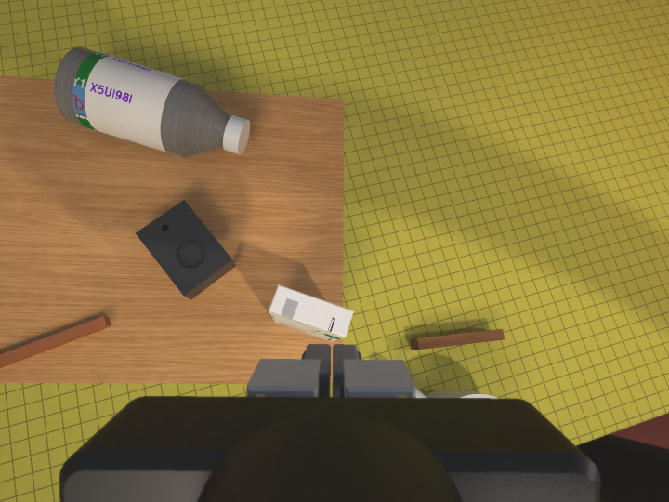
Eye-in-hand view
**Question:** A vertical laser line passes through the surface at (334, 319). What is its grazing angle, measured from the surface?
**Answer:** 90°

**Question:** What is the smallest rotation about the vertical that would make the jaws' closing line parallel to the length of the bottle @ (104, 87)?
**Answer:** 16°

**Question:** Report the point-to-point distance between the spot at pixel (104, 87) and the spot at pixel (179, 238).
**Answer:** 5.1 in

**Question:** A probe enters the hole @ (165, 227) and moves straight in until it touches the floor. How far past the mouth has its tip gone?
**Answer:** 0.2 in

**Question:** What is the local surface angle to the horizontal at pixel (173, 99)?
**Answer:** 4°

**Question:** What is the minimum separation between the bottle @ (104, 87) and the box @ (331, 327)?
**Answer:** 5.1 in

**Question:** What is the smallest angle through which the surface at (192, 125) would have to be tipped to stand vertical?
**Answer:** 45°

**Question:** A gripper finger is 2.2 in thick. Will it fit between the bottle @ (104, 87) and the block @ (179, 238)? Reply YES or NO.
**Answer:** NO

